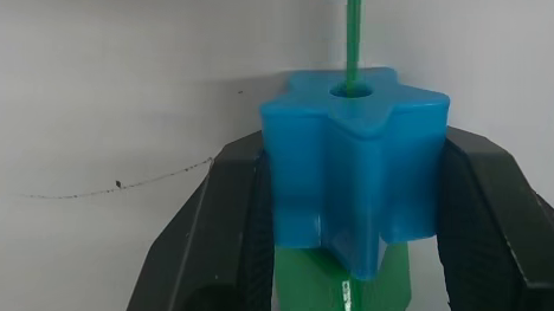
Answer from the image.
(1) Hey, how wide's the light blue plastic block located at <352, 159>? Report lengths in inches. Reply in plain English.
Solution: The real width of the light blue plastic block located at <352, 159> is roughly 1.2 inches.
